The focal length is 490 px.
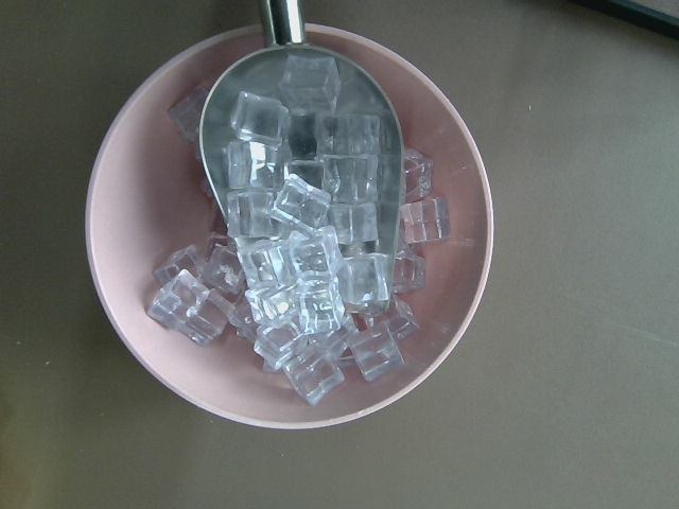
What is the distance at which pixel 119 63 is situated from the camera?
1.056 ft

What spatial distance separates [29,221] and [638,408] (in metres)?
0.45

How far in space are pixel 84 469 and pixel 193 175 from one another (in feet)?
0.76

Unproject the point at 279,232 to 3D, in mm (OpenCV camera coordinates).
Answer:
(-31, -10, 250)

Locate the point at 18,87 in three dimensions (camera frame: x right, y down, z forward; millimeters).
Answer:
(-212, -109, 321)

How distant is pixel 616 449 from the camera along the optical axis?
36.6 centimetres

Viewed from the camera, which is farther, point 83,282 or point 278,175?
point 83,282

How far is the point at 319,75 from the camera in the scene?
0.23 m

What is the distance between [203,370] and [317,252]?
9.5cm

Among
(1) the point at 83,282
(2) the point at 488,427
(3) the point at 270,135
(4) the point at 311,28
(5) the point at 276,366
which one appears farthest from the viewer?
(2) the point at 488,427

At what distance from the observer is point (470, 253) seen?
0.26 m

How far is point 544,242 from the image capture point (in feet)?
1.13

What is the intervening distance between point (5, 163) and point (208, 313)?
182 mm

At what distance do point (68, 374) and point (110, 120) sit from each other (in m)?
0.18

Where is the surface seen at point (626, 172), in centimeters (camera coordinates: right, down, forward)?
(19.9, -5.6, 34.1)

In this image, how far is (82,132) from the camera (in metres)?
0.33

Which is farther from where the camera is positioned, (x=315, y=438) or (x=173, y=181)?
(x=315, y=438)

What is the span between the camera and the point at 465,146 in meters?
0.24

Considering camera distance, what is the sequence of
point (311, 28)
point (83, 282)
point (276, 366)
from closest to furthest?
point (311, 28) → point (276, 366) → point (83, 282)

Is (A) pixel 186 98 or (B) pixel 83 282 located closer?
(A) pixel 186 98

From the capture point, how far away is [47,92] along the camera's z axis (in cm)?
32.2

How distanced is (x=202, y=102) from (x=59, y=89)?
0.13 meters

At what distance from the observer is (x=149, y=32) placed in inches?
12.61
